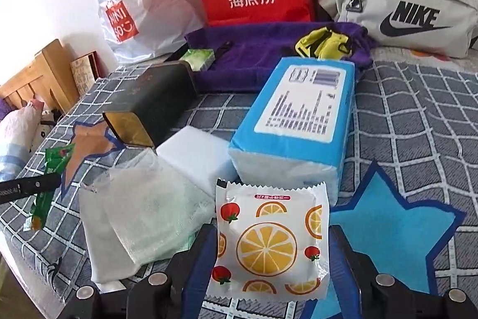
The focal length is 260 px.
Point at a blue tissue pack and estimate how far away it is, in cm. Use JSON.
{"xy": [290, 140], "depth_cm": 19.5}
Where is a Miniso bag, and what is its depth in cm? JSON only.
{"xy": [145, 17], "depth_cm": 41.0}
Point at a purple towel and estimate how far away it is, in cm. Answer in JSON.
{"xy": [225, 75], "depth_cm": 33.1}
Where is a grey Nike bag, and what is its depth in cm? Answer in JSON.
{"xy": [405, 5], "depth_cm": 34.4}
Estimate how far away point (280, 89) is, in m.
0.242
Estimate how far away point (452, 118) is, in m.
0.266
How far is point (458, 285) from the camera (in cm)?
14.2
